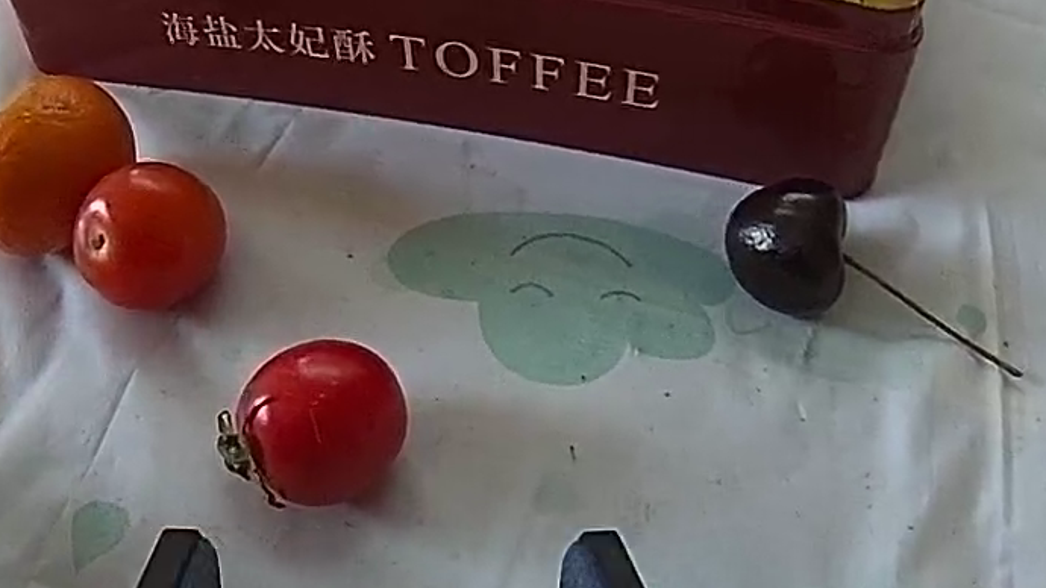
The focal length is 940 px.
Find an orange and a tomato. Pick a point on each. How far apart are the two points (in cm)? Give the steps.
Orange: pixel (41, 164), depth ~ 18.5 cm
Tomato: pixel (152, 237), depth ~ 17.7 cm
Offset in the image plane ~ 3.2 cm
Depth offset = 18.5 - 17.7 = 0.8 cm
Distance = sqrt(offset in the image plane**2 + depth offset**2) = sqrt(3.2**2 + 0.8**2) = 3.3 cm
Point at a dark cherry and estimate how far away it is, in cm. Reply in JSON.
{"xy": [789, 244], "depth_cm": 16.9}
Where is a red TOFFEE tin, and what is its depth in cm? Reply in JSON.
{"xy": [470, 78], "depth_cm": 20.8}
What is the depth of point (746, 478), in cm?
15.8
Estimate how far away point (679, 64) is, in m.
0.186
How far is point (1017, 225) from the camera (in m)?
0.187
